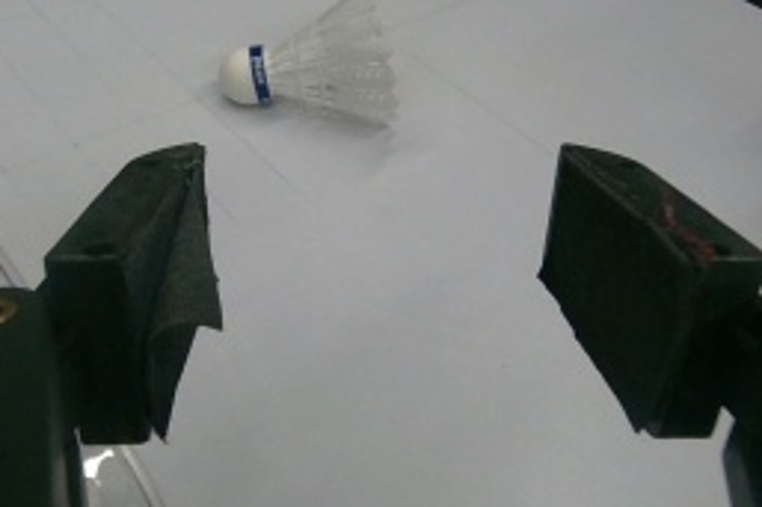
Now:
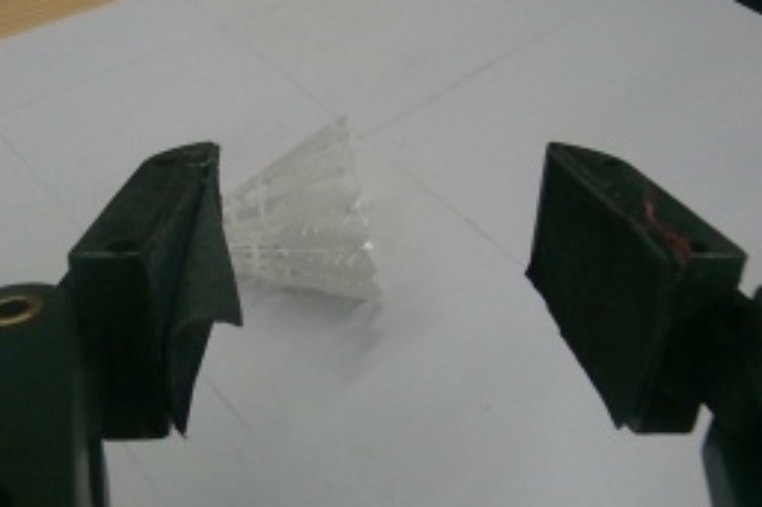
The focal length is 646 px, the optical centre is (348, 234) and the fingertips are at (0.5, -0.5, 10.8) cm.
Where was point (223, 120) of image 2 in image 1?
[271, 13]
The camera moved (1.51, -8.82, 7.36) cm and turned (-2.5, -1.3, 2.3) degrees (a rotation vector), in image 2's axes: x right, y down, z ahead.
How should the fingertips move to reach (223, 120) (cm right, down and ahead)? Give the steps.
Match in image 1: (271, 13)
Lens distortion: small
Without the rotation = (271, 13) rotated by (2.5, 1.3, -2.3) degrees = (275, -15)
Parallax in y = -15 - 120 = -135 px
Pixels from centre = -15 - 234 = -249 px
Depth = (focal length × move down - pixels from centre × move ahead) / parallax = (646 × (-8.82) - (-249) × 7.36) / (-135) = (-5697.72 - (-1832.64)) / (-135) = -3865.08 / (-135) = 28.6 cm
Right of the camera = (x - centre x) × depth / focal length = (223 - 348) × 28.6 / 646 = -5.5 cm
Down from the camera = (y - centre y) × depth / focal length = (120 - 234) × 28.6 / 646 = -5.0 cm
Offset = (right, down, depth) - fingertips = (-5.5, -5.0, 28.6) - (0.5, -0.5, 10.8) = (-6.0, -4.5, 17.8) cm
Between the fingers? no
